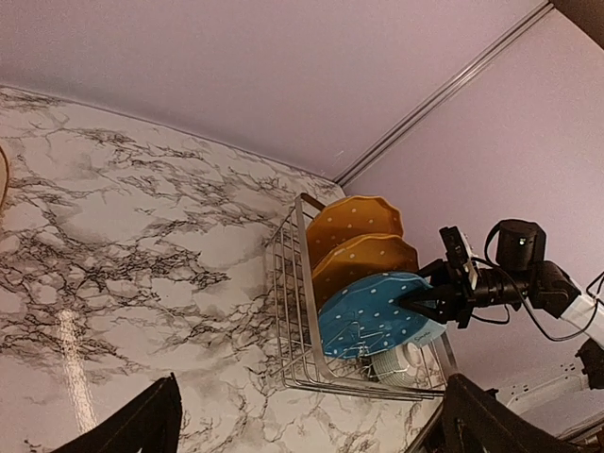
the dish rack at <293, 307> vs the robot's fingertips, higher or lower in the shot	higher
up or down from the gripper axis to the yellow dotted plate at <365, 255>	down
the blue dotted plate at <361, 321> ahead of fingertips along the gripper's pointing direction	288 millimeters
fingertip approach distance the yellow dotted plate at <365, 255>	353 millimeters
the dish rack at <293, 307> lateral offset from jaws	26 millimeters to the left
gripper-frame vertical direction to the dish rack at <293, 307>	down
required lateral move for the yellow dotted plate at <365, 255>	right
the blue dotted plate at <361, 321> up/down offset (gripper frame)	214 millimeters down
